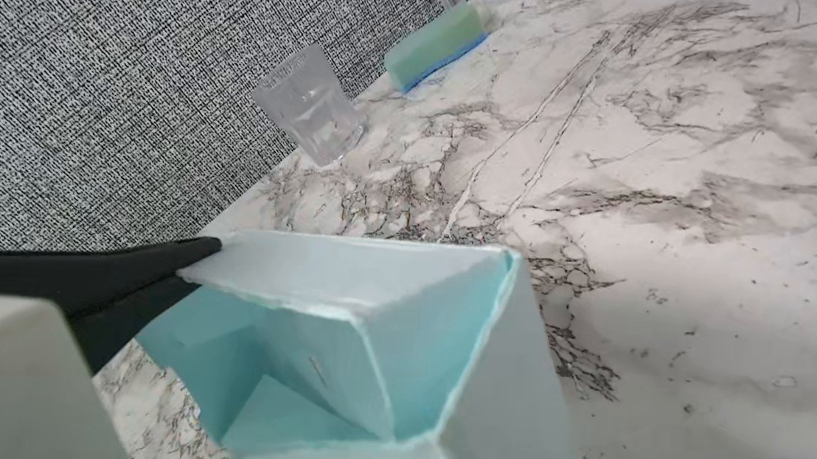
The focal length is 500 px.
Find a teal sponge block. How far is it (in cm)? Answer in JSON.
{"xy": [450, 34], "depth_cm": 53.1}
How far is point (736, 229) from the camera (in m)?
0.213
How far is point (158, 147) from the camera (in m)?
0.618
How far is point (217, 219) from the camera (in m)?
0.598
